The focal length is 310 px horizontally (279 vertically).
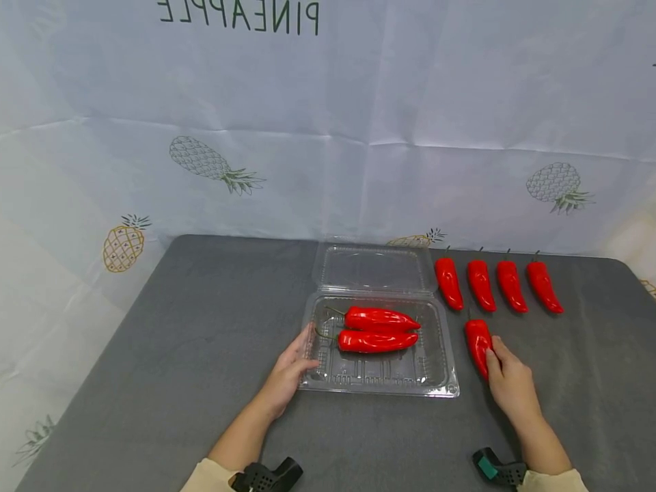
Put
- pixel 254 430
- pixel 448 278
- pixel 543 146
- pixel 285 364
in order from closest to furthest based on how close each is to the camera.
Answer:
pixel 254 430 → pixel 285 364 → pixel 543 146 → pixel 448 278

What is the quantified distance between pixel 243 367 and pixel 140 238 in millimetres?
387

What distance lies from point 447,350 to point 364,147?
37.0cm

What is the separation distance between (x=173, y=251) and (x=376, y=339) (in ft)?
1.514

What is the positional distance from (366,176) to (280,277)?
275mm

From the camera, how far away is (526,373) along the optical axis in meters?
0.419

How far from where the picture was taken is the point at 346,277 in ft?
2.041

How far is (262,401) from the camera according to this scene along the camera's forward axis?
412mm

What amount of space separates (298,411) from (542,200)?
23.24 inches

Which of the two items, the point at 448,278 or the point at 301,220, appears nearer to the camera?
the point at 448,278

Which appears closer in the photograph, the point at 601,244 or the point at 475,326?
the point at 475,326

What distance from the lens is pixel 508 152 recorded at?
19.60 inches

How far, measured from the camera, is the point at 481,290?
570mm

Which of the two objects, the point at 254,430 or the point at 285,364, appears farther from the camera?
the point at 285,364

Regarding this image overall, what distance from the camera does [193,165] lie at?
1.823ft

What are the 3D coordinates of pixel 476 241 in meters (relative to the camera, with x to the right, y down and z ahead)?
(0.323, -0.011, 0.660)

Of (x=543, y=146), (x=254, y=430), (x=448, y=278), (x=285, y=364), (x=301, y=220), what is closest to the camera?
(x=254, y=430)

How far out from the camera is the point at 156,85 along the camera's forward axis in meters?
0.443

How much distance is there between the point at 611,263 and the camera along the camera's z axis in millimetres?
662

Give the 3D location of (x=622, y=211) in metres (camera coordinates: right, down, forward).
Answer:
(0.571, -0.075, 0.567)

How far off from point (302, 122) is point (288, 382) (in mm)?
405

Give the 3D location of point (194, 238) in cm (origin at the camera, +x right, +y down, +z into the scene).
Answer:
(-28.7, -1.8, 70.6)

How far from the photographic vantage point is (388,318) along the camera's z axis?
19.98 inches
